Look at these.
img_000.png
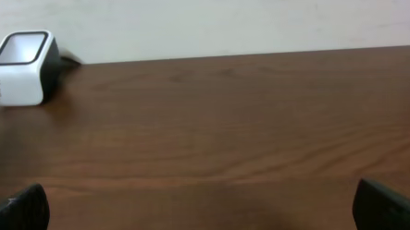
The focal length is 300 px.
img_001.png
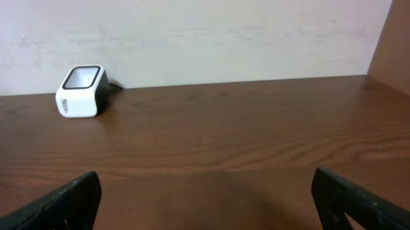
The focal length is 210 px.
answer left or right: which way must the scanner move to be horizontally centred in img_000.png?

Right

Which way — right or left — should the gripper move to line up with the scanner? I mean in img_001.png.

Left

